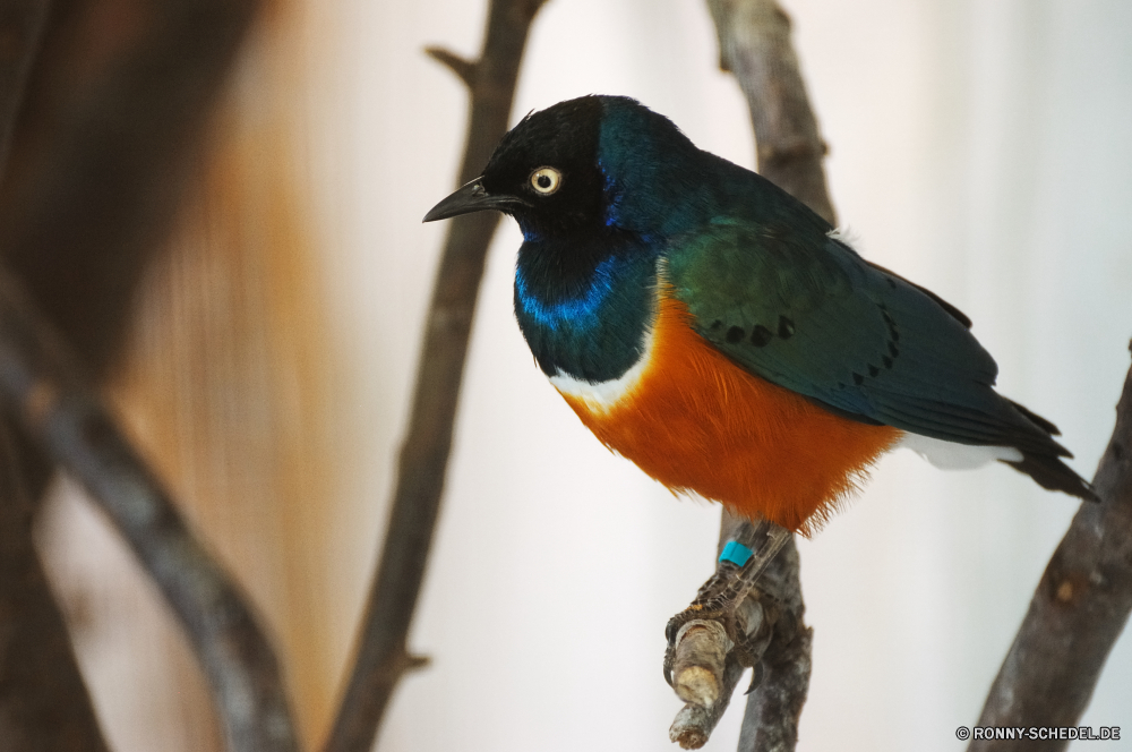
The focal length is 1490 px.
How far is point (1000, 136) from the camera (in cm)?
47.6
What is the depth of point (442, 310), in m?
0.474
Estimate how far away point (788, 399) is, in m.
0.369
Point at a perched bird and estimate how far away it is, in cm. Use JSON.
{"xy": [732, 323], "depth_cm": 35.9}
